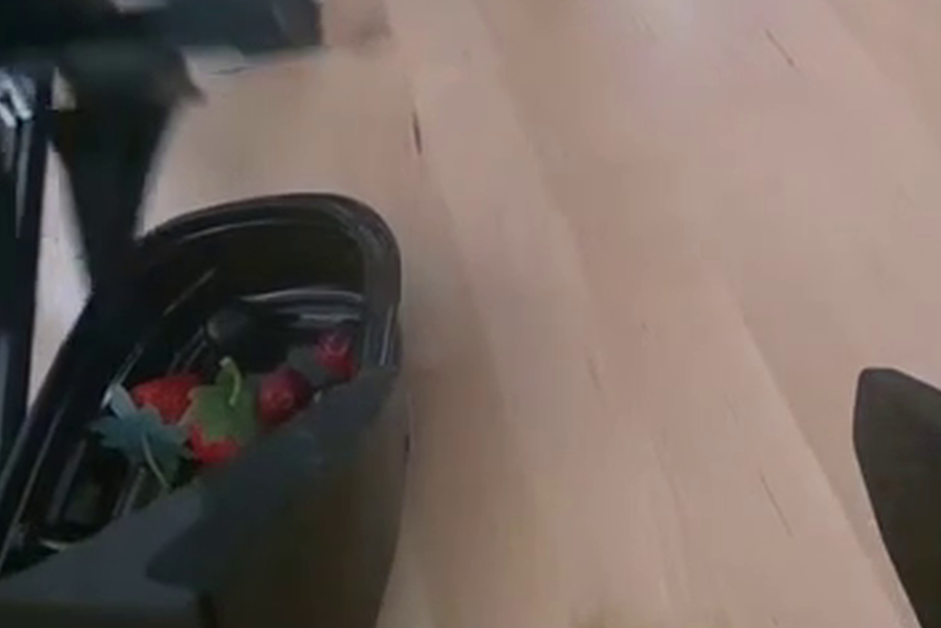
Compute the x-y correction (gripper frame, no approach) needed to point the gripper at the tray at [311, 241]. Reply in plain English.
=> To center the tray at [311, 241] on the tool axis, the gripper moves 117 mm left and 58 mm down.
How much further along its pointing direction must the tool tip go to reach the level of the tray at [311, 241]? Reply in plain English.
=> Along the gripper's pointing direction, the tray at [311, 241] lies ahead of the fingertips by 243 mm.
